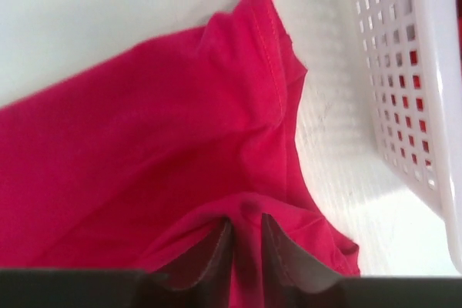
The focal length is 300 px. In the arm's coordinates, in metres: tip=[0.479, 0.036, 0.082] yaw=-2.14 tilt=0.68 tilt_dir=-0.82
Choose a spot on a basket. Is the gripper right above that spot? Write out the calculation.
Basket: at (407, 116)
Spot straight below the gripper: (235, 206)
Gap right in the image ≈ 0.087 m
Gap up in the image ≈ 0.052 m
Image right, in the arm's axes = (cos(yaw), sin(yaw)) = (cos(-2.14), sin(-2.14)) = (-0.539, -0.842)
Image up, in the arm's axes = (-sin(yaw), cos(yaw)) = (0.842, -0.539)
Move = gap right × image right + gap up × image up = 0.087 × (-0.539, -0.842) + 0.052 × (0.842, -0.539) = (-0.003, -0.101) m
New position = tip + move = (0.479, 0.036) + (-0.003, -0.101) = (0.476, -0.065) m
Length of the move = √((-0.003)² + (-0.101)²) = 0.101 m
Lined up (within 0.02 m)? 0.101 ≥ 0.02, so no
